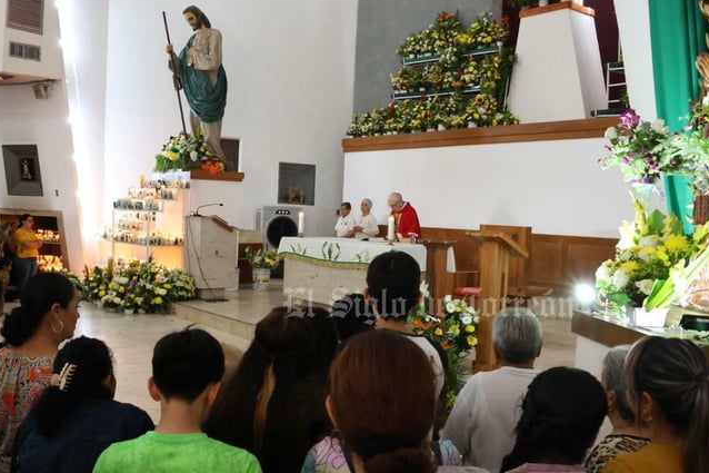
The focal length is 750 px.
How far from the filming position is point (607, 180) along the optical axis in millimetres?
9422

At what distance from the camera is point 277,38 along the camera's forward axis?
43.3 feet

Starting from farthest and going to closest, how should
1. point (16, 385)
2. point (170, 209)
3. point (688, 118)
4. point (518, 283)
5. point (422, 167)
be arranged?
point (422, 167) > point (170, 209) > point (518, 283) > point (688, 118) > point (16, 385)

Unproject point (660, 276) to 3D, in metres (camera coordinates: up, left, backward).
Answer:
(-0.23, -1.74, -4.23)

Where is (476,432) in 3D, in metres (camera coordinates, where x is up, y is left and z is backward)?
(-0.64, -0.40, -2.45)

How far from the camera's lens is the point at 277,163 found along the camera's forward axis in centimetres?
1322

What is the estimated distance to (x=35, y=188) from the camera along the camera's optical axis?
1209cm

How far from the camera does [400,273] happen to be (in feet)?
8.87

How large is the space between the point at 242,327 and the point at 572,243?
4.52 m

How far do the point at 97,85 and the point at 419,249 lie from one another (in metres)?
6.86

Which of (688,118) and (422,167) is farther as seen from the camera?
(422,167)

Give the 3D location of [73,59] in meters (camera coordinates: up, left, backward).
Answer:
(2.73, 4.33, -11.51)

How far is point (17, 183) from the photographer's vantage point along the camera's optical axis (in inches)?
482

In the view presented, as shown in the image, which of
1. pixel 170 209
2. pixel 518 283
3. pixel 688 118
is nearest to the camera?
pixel 688 118

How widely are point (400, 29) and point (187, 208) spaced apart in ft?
18.8

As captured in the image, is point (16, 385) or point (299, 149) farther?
point (299, 149)

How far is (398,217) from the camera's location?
32.6 feet

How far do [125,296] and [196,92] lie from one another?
3.12 metres

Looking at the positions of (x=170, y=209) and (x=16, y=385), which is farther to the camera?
(x=170, y=209)

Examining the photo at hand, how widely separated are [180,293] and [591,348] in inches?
248

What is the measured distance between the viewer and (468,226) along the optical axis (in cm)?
1131

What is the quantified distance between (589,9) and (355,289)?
18.8 feet

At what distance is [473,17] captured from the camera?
12.5m
